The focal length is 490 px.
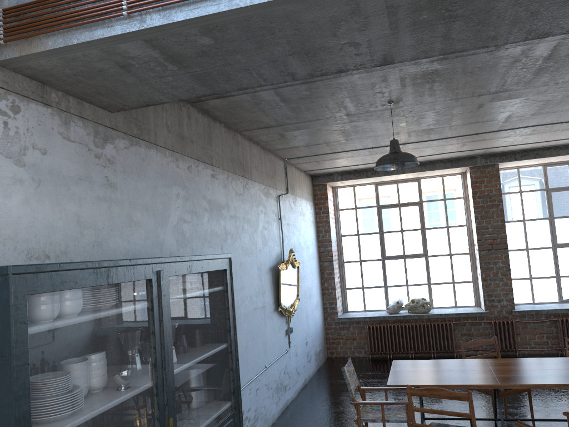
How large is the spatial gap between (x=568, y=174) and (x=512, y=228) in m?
1.55

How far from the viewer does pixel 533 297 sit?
10131mm

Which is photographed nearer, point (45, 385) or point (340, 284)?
point (45, 385)

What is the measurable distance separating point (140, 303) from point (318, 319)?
7.46 meters

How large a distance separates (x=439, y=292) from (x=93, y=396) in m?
9.34

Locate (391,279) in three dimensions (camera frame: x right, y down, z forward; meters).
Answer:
(2.38, 1.46, 10.95)

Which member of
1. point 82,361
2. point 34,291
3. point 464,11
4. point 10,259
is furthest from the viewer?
point 10,259

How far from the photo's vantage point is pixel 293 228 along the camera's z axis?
8.74 meters

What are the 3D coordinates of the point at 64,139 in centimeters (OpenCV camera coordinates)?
(-143, -48, 321)

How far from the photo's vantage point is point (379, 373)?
8.82 meters

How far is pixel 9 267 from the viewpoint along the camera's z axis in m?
1.94

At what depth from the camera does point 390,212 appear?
11037 millimetres

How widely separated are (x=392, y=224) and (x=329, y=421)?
5431 millimetres

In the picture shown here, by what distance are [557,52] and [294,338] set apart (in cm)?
556

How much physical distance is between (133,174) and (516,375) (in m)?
4.08

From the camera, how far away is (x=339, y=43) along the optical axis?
2805 millimetres

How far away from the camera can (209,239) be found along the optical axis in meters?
5.25

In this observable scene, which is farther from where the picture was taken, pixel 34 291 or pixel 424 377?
pixel 424 377

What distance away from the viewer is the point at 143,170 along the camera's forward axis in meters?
4.10

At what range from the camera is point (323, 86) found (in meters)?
4.94

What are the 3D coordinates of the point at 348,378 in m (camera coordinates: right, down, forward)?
(0.68, 1.76, 5.25)

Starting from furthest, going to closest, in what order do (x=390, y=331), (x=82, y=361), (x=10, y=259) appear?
1. (x=390, y=331)
2. (x=10, y=259)
3. (x=82, y=361)

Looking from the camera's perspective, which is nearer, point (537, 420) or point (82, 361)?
point (82, 361)
